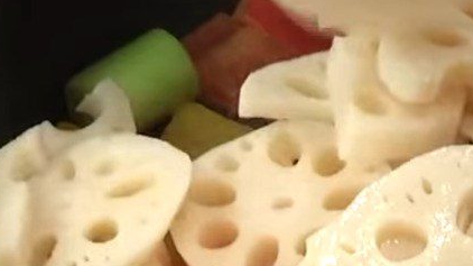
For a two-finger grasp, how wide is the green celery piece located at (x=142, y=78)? 2.3 cm
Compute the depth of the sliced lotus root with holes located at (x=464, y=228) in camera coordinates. 45.9 cm
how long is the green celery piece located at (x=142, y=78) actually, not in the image 3.3 cm
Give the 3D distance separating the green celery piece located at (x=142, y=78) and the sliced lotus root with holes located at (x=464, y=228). 10.3 cm
